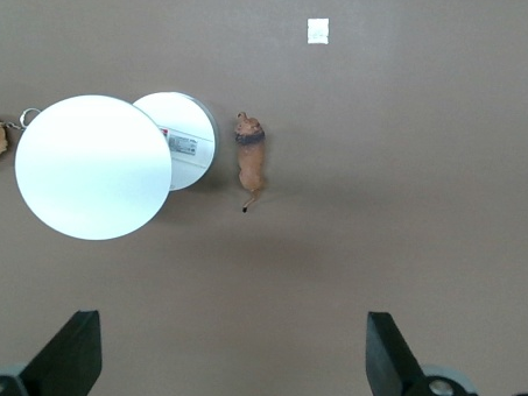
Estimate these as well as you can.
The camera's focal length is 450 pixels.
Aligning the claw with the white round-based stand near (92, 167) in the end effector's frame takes 12.3 cm to the left and 3.4 cm up.
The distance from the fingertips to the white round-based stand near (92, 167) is 23.0 cm.
